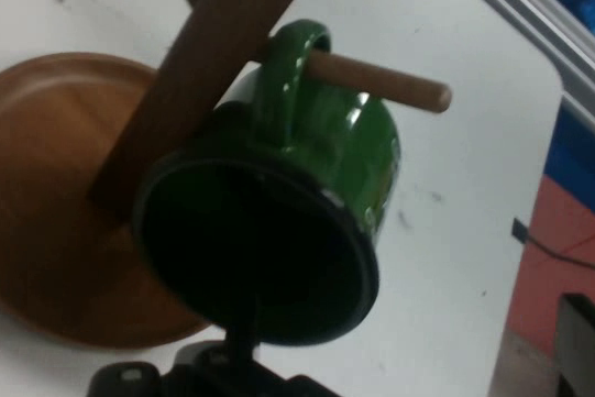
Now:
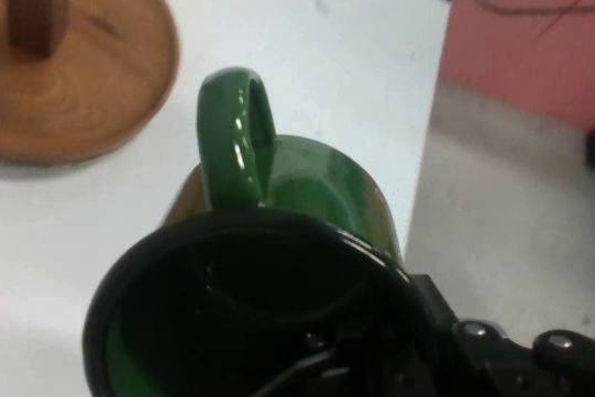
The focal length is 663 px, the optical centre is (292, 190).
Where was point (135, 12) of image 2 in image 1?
hidden
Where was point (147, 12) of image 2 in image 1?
hidden
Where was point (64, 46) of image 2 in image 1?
hidden
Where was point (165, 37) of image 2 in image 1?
hidden
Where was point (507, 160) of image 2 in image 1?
hidden
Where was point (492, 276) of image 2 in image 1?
out of view
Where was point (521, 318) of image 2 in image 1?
out of view
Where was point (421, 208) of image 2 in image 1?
out of view
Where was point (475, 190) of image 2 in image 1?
out of view
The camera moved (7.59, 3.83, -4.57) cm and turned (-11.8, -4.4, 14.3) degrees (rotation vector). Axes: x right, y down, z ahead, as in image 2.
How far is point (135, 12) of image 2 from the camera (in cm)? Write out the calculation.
In image 1: hidden, so can't triangulate
Depth: about 40.0 cm
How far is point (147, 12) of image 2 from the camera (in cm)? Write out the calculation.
In image 1: hidden, so can't triangulate
Depth: about 40.2 cm
